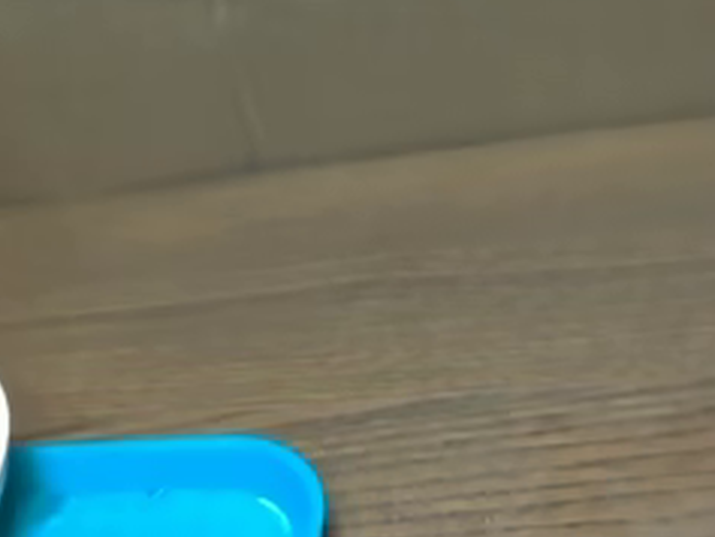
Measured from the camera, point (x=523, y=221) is 52.7 cm away.
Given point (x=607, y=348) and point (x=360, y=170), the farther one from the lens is point (x=360, y=170).
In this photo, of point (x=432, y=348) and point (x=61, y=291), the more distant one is point (x=61, y=291).
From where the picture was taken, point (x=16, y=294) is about 56.8 cm away.
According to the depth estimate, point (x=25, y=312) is 54.7 cm from the camera.
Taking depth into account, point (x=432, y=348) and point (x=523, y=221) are 11.7 cm apart.
